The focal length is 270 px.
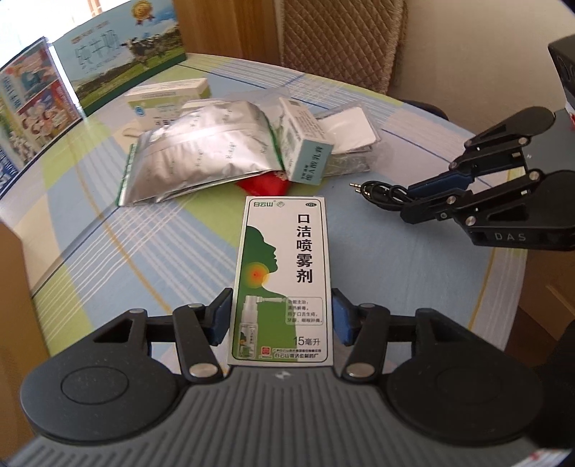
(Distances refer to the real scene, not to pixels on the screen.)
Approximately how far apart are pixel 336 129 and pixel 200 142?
0.422 ft

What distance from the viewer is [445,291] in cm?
17.5

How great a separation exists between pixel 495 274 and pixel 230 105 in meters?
0.292

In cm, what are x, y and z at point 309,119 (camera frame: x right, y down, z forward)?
(2.4, -9.9, 23.0)

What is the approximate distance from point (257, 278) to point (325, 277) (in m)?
0.038

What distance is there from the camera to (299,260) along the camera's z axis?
0.151 meters

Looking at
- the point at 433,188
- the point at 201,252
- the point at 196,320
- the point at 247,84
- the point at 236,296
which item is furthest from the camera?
the point at 247,84

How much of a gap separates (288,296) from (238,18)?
93.8cm

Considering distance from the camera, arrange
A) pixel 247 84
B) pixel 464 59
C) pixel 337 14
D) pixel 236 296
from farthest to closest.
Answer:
1. pixel 337 14
2. pixel 464 59
3. pixel 247 84
4. pixel 236 296

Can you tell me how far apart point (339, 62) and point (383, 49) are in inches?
6.53

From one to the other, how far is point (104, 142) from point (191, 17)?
52.4cm

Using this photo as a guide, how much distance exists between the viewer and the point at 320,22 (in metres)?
0.665

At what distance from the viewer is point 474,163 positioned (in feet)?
0.520

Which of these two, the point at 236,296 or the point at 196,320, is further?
the point at 236,296

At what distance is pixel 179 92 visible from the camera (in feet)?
0.887

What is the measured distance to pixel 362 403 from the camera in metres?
0.048

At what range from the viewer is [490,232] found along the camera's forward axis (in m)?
0.118

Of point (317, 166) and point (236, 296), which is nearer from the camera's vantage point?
point (236, 296)

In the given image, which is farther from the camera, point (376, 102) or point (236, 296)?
point (376, 102)

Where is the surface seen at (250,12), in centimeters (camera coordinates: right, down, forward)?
(-11.2, -75.6, 70.8)

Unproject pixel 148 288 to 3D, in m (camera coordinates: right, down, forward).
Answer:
(-0.114, 0.051, 0.204)

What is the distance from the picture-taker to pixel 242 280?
0.477ft

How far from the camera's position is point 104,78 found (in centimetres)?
40.4
